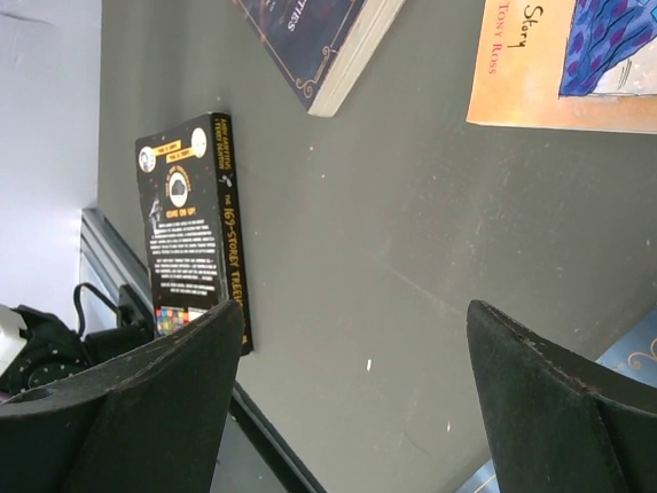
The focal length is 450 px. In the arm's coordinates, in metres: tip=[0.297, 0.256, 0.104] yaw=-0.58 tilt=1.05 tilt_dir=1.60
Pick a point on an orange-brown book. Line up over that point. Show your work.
Orange-brown book: at (586, 49)
Where the gripper would land: (489, 281)
Gap right in the picture ≈ 0.043 m
Gap up in the picture ≈ 0.094 m
Picture right, in the arm's axes = (cos(yaw), sin(yaw)) = (cos(-0.58), sin(-0.58)) = (0.836, -0.548)
Picture up, in the arm's axes = (-sin(yaw), cos(yaw)) = (0.548, 0.836)
Move = gap right × picture right + gap up × picture up = 0.043 × (0.836, -0.548) + 0.094 × (0.548, 0.836) = (0.087, 0.055) m
Target = tip + move = (0.297, 0.256) + (0.087, 0.055) = (0.384, 0.311) m
Length of the move = √(0.087² + 0.055²) = 0.103 m
Already lined up (within 0.02 m)? 0.103 ≥ 0.02, so no
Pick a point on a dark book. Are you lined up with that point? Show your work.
Dark book: at (186, 164)
Where the gripper would land: (489, 281)
Gap right in the picture ≈ -0.273 m
Gap up in the picture ≈ 0.071 m
Picture right, in the arm's axes = (cos(yaw), sin(yaw)) = (cos(-0.58), sin(-0.58)) = (0.836, -0.548)
Picture up, in the arm's axes = (-sin(yaw), cos(yaw)) = (0.548, 0.836)
Move = gap right × picture right + gap up × picture up = -0.273 × (0.836, -0.548) + 0.071 × (0.548, 0.836) = (-0.189, 0.209) m
Target = tip + move = (0.297, 0.256) + (-0.189, 0.209) = (0.108, 0.465) m
Length of the move = √((-0.189)² + 0.209²) = 0.282 m
Lined up (within 0.02 m)? 0.282 ≥ 0.02, so no
